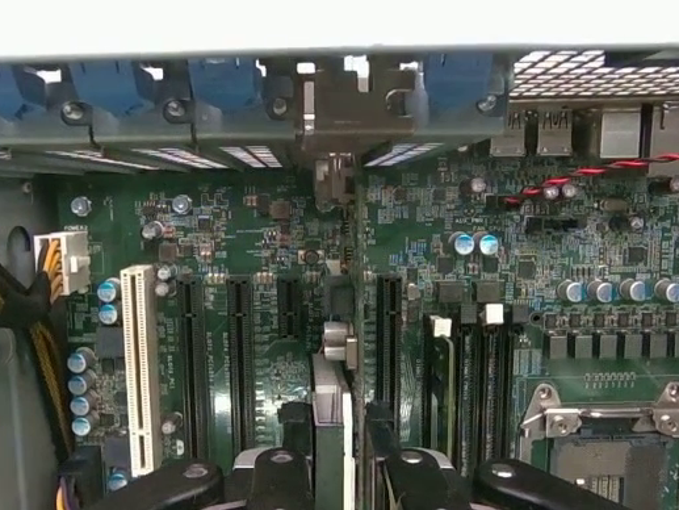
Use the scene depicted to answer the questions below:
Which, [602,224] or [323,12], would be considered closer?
[323,12]

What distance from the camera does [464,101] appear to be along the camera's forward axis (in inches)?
3.88

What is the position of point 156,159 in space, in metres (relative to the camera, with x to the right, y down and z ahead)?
(-0.053, -0.028, 0.147)

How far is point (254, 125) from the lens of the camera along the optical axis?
3.97 inches

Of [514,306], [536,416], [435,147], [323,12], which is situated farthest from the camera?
[536,416]

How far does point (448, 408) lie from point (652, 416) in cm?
8.6

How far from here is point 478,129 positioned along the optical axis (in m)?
0.10

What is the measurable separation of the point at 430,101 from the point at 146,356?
6.05 inches

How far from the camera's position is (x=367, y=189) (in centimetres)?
21.2

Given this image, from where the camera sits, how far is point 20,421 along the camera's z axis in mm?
187

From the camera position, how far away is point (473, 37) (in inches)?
2.41

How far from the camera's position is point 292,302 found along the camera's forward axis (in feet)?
0.68

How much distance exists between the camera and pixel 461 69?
89 millimetres

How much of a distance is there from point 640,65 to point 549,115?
11.7cm

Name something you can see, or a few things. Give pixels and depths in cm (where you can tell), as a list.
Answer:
- gpu [332,438]
- motherboard [271,260]: 21.2 cm

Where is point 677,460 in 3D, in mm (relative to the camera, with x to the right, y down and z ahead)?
(146, 89, 232)

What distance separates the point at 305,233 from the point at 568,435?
0.14 metres

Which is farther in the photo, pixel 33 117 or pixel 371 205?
pixel 371 205
